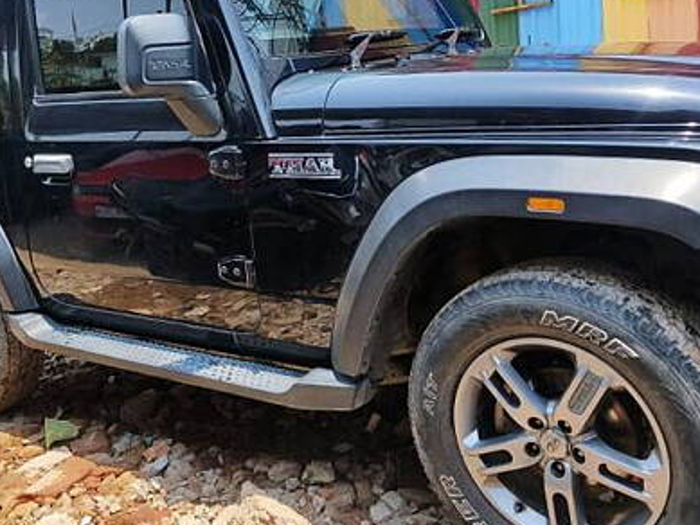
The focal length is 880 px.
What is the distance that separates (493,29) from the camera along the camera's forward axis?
26.9ft

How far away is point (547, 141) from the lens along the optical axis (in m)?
2.32

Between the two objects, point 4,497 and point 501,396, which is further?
point 4,497

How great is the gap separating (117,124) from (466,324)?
1466mm

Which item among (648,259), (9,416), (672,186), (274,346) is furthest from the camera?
(9,416)

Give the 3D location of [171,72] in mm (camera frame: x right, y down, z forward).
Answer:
(-543, -579, 2639)

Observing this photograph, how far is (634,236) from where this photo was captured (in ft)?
8.03

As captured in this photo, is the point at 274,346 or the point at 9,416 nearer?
the point at 274,346

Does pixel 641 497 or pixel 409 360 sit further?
pixel 409 360

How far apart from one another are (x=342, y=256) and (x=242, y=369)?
59 centimetres

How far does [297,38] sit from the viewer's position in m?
2.96

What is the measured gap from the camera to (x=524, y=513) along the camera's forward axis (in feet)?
8.25

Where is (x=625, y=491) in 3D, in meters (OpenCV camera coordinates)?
(0.69, 0.58, 2.33)

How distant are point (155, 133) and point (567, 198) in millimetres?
1435

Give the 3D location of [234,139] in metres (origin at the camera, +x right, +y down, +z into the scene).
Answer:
(-0.37, -0.39, 2.79)

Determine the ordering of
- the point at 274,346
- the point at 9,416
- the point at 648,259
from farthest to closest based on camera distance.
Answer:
the point at 9,416, the point at 274,346, the point at 648,259

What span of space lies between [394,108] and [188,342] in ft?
3.97

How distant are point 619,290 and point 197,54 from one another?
1.46 meters

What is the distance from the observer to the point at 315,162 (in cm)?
266

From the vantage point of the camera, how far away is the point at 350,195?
8.61 feet

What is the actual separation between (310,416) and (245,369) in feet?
2.70

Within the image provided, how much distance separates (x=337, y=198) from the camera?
8.69 ft

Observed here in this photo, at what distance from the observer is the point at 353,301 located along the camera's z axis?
2.63 meters
